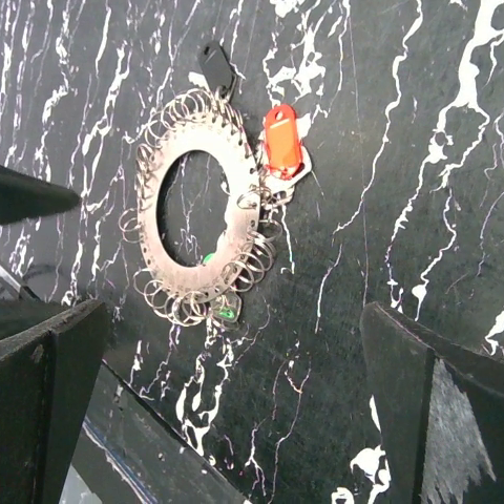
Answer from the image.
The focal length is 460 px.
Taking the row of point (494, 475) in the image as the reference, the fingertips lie above it.
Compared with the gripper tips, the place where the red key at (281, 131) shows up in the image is higher.
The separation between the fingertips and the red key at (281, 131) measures 0.168 metres.
